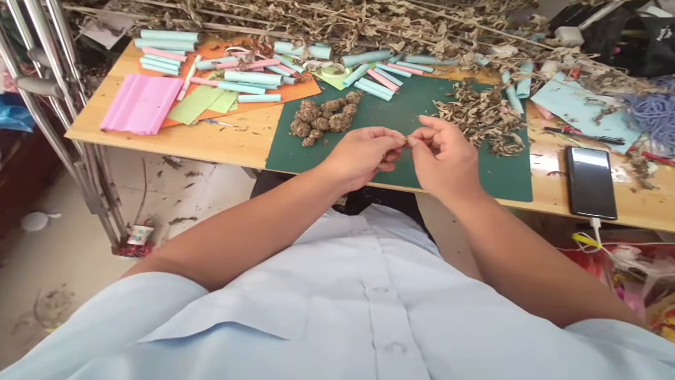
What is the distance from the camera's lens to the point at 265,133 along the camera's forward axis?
525 mm

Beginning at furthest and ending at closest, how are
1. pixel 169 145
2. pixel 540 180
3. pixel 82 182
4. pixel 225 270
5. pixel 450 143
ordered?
pixel 82 182 → pixel 540 180 → pixel 169 145 → pixel 450 143 → pixel 225 270

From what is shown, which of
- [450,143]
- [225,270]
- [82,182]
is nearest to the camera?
[225,270]

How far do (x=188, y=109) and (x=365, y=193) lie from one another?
0.418 metres

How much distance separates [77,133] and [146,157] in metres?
0.773

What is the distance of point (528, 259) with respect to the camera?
38.2 cm

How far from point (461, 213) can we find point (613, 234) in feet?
4.113

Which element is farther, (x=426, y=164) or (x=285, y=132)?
(x=285, y=132)

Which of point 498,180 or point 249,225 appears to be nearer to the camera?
point 249,225

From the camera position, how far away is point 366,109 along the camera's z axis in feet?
1.817

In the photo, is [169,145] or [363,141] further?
[169,145]

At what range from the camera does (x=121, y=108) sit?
496mm

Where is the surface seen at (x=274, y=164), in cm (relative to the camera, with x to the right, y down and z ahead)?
(-10.4, -5.7, 51.2)

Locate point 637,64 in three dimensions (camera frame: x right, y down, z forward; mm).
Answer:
(539, -299, 555)

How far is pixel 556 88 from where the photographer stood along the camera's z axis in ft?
1.820

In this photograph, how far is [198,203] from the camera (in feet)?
3.848

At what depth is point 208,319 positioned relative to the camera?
0.226 meters

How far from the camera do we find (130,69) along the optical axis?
52.7 centimetres

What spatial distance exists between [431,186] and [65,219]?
1.334m

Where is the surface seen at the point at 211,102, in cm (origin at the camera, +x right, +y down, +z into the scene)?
(-22.2, -20.5, 52.9)

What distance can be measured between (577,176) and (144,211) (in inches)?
50.24

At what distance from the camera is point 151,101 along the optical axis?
1.623 ft

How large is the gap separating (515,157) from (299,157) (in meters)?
0.377
